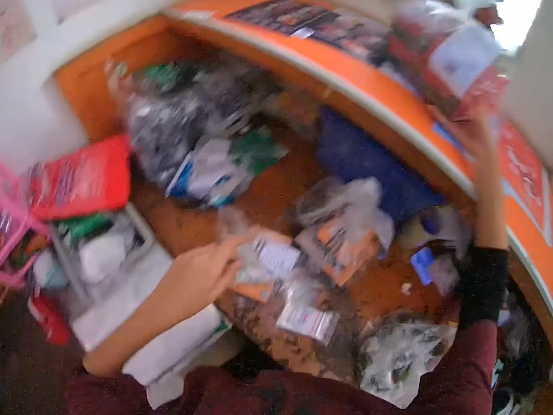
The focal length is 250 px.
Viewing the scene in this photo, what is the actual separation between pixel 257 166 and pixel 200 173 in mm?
172

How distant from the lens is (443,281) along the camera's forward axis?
2.092ft

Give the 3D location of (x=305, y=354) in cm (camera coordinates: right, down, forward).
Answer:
(8.2, 38.4, 56.9)

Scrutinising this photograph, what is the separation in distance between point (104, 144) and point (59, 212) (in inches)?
9.94

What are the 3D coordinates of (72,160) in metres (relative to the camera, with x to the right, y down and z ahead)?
(-0.615, -0.141, 0.558)

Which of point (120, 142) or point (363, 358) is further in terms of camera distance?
point (120, 142)

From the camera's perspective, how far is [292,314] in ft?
2.039

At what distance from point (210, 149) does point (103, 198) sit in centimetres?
35.7

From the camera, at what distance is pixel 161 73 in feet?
1.989

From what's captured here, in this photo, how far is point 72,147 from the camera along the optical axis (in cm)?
55.6

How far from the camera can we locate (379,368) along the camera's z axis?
0.522 meters

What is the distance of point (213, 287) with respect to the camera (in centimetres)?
27.2

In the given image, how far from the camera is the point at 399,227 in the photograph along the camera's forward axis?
0.647m

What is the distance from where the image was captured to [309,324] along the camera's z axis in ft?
1.982

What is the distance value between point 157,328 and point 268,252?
37.1cm

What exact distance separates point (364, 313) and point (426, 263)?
0.255m

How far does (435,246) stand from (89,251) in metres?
1.048

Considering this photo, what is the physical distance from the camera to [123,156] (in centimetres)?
61.2

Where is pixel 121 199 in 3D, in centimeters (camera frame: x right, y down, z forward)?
(-44.1, -2.0, 61.3)
